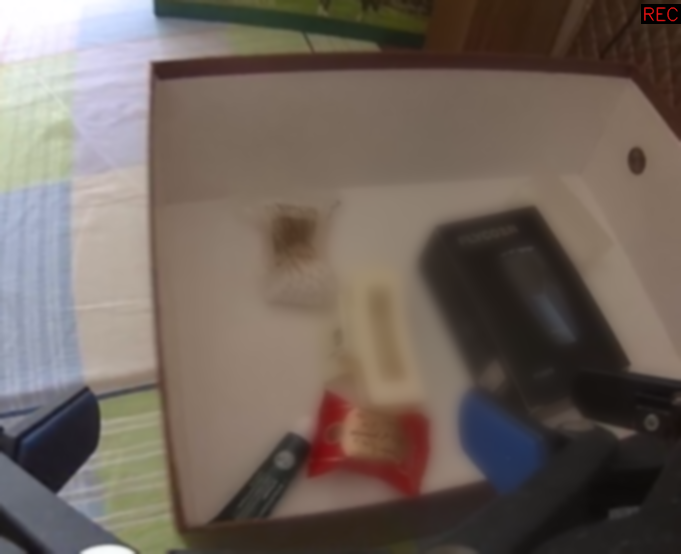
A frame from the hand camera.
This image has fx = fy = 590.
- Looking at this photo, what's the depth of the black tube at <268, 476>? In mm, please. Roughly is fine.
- 282 mm
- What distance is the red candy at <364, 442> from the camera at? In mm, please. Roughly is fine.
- 284 mm
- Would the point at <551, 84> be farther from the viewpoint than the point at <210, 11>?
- nope
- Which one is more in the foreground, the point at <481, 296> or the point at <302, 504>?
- the point at <302, 504>
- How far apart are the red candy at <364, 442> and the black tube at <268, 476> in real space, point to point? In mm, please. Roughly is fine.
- 51 mm
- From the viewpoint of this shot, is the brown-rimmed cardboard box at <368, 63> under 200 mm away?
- nope
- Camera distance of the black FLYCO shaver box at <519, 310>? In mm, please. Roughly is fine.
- 326 mm
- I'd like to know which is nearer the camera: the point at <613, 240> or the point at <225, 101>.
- the point at <225, 101>
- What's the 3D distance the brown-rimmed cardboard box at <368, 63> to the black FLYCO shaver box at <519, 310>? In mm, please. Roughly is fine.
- 169 mm
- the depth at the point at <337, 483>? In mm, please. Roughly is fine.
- 295 mm
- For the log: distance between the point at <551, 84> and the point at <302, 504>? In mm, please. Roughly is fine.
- 314 mm
